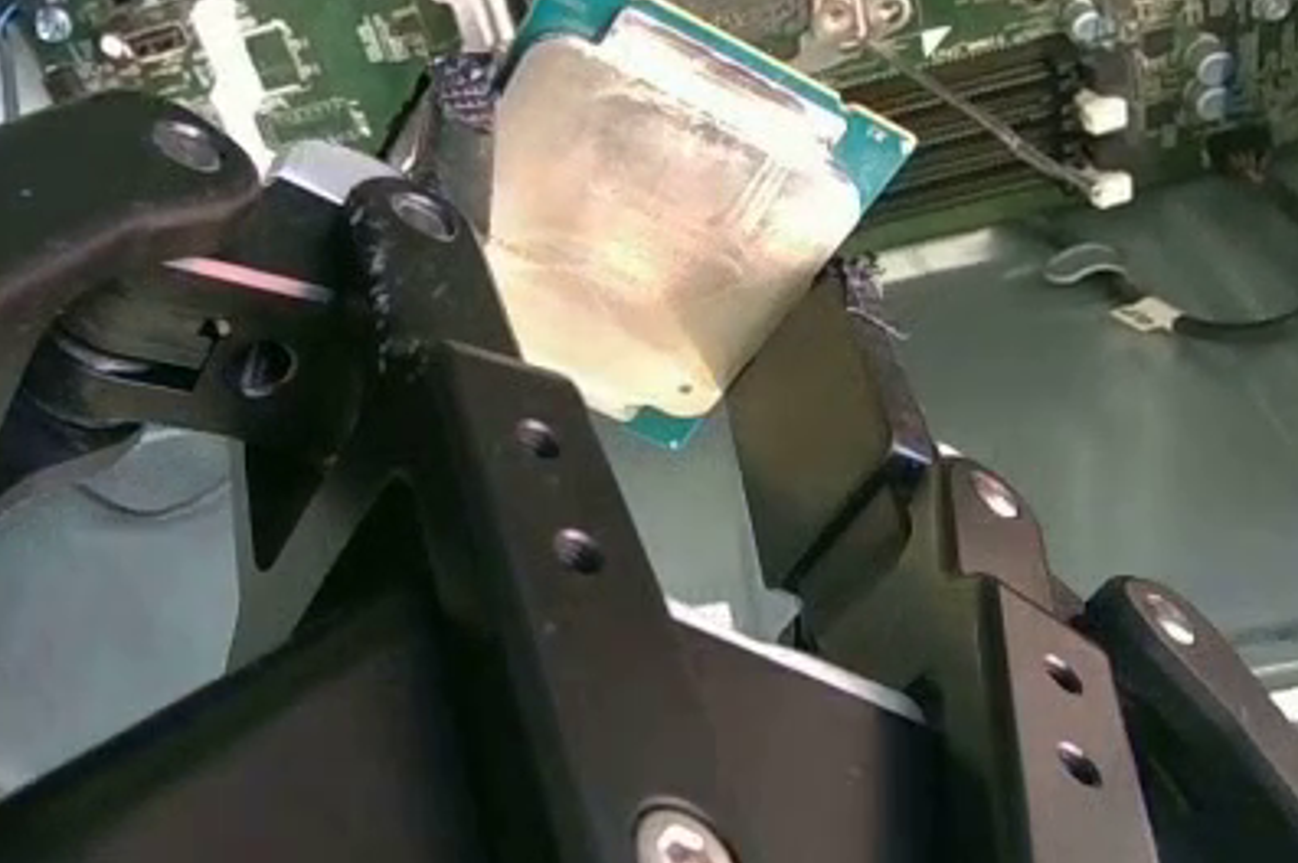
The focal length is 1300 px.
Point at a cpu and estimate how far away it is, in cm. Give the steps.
Position in the image: (675, 223)
Endpoints: (490, 109), (797, 298)
Apparent span = sqrt((797 - 490)^2 + (298 - 109)^2) = 361 px
Physical span ≈ 4.0 cm
Depth = focal length * physical span / apparent span = 1300 * 4.0 / 361 = 14.4 cm
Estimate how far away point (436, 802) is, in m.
0.067
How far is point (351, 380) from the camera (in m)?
0.108
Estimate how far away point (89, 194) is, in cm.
9.1
